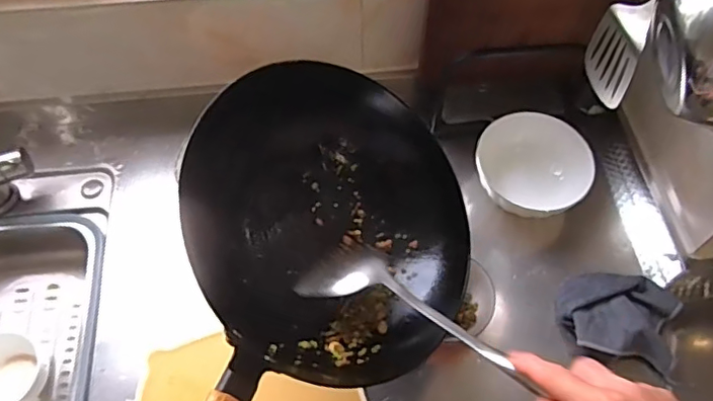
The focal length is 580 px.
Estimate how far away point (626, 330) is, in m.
0.72
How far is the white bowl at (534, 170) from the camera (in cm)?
82.7
